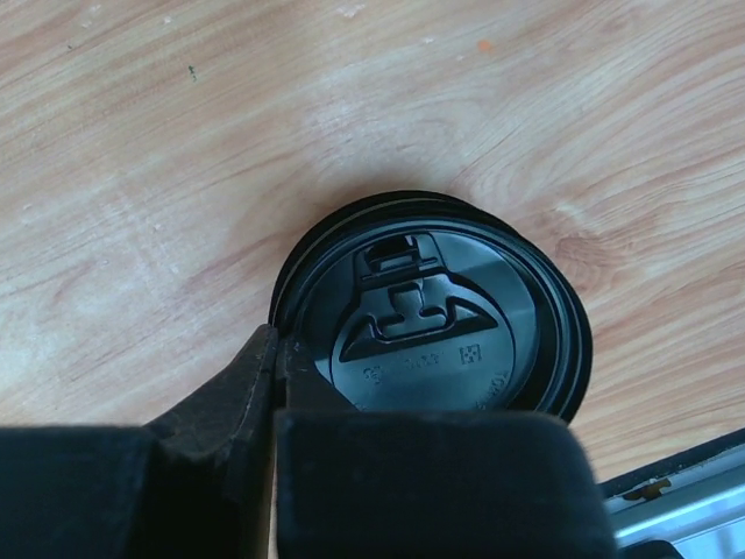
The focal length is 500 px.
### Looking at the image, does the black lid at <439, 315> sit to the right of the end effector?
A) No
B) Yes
B

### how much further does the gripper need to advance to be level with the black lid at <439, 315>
0.2 inches.

